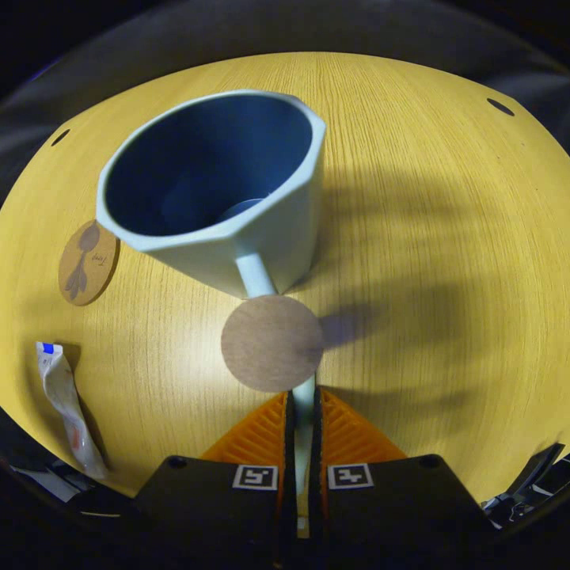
Width-wise, the cork coaster at (270, 341) comes in at 2.1 cm.
